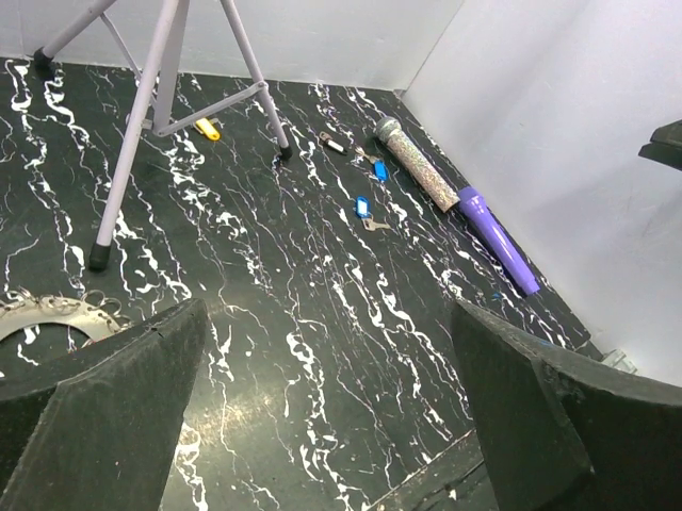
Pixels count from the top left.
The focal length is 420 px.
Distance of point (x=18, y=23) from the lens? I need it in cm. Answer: Around 53.9 centimeters.
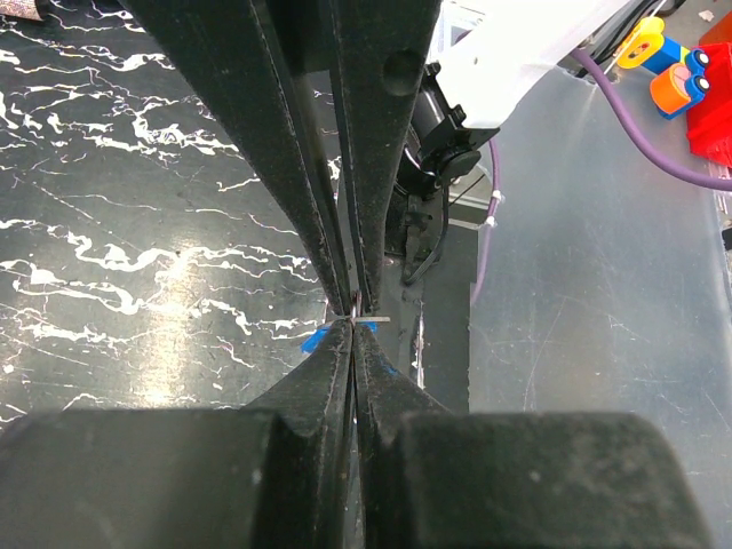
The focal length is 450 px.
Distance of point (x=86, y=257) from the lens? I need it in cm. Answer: Around 40.2 centimeters.
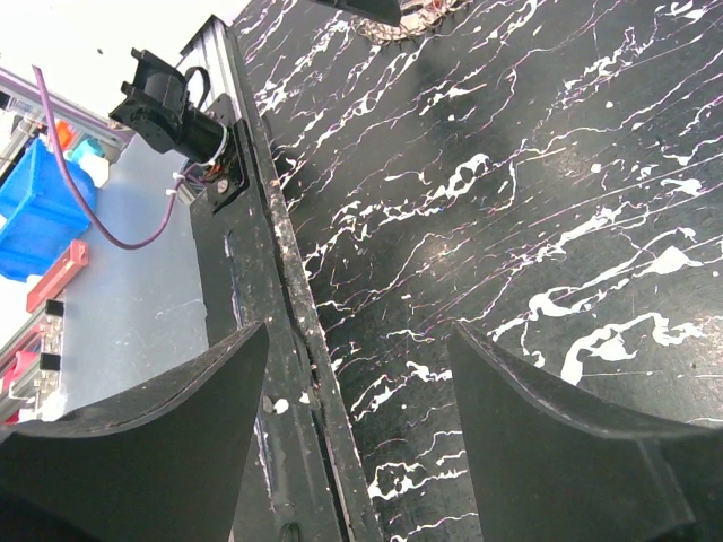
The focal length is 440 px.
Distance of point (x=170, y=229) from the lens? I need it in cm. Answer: Around 64.0 centimeters.
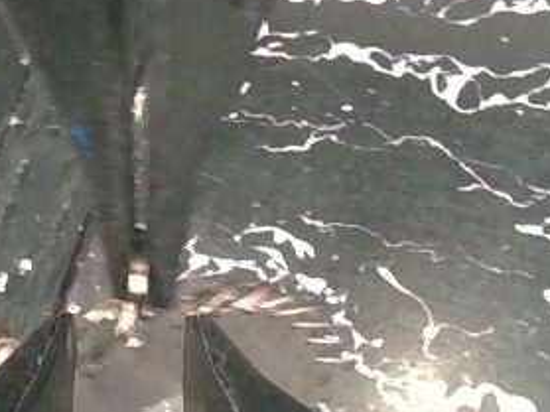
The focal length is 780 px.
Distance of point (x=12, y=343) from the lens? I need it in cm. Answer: Around 39.1 centimeters.
